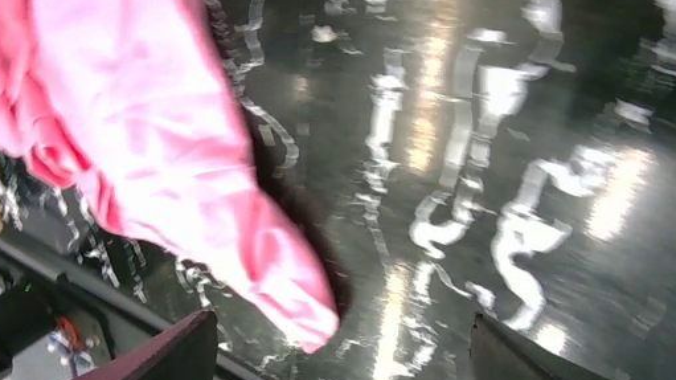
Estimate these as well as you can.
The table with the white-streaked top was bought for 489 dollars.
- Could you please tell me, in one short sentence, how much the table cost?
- The table cost 489 dollars.
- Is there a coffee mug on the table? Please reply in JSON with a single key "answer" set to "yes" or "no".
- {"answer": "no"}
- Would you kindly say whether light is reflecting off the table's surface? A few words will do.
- Yes, light is reflecting.
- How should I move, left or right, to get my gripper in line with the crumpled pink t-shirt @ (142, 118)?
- left
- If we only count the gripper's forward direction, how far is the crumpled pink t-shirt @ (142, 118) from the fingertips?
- around 15 cm
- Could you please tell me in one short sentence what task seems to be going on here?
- The gripper seems to be getting ready to handle or fold a pink cloth.
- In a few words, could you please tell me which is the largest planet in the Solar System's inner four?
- Earth is the largest.
